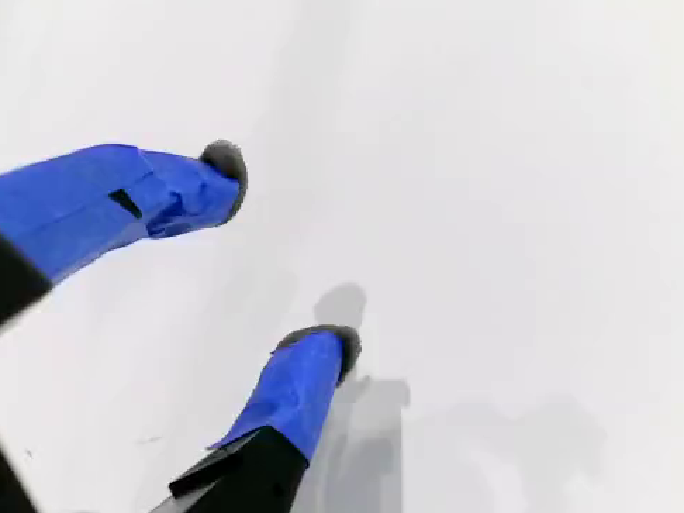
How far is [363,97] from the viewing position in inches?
7.39

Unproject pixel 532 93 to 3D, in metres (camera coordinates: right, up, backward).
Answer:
(0.047, 0.040, -0.154)

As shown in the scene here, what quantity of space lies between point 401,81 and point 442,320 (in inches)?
2.83

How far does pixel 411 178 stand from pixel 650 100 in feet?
0.197

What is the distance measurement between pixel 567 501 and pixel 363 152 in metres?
0.105

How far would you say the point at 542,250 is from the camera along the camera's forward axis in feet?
0.461

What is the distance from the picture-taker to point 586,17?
0.151 meters

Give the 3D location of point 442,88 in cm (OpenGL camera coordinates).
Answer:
(2.7, 4.5, -17.1)

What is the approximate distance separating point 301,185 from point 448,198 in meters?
0.051

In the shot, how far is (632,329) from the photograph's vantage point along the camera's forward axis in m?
0.125

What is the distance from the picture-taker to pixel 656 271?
0.125 meters

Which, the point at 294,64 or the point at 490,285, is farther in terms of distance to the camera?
the point at 294,64

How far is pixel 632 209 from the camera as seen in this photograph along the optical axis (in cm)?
13.1

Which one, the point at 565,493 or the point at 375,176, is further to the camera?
the point at 375,176

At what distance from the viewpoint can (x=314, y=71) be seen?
0.203 m

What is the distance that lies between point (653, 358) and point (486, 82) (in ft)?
0.266

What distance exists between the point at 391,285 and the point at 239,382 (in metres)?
0.056

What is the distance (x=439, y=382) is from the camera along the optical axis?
5.78 inches

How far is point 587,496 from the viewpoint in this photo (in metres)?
0.121

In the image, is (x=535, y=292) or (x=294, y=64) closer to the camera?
(x=535, y=292)

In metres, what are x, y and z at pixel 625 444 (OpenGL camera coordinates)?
(0.055, -0.036, -0.119)
